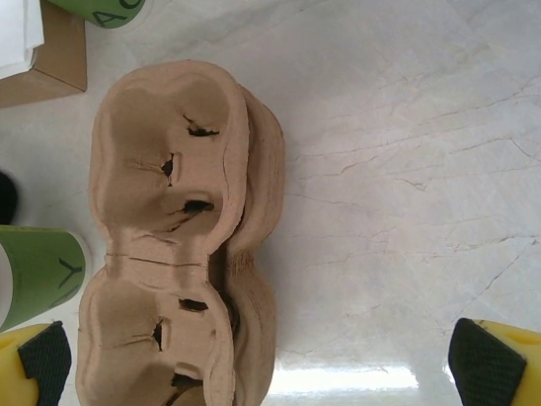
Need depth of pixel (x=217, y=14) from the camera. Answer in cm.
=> ~30.9 centimetres
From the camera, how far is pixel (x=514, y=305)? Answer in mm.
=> ~263 millimetres
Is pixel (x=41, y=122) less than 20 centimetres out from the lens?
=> no
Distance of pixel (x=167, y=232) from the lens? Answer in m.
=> ~0.212 metres
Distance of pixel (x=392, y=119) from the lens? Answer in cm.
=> ~28.1 centimetres
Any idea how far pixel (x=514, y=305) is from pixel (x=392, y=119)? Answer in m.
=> ~0.149 metres
